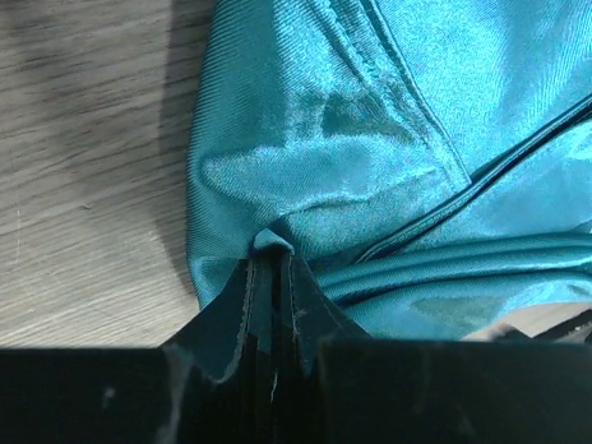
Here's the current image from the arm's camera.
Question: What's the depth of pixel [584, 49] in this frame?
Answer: 15.0 cm

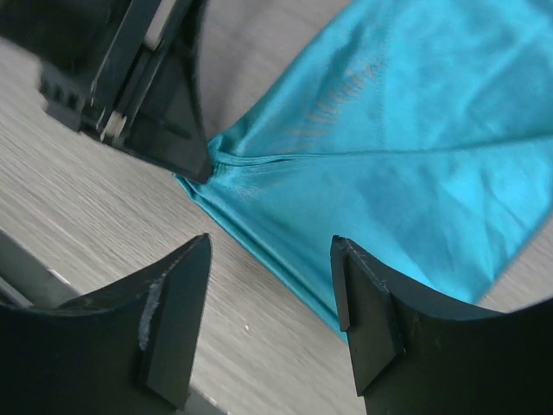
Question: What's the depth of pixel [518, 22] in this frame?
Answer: 25.2 cm

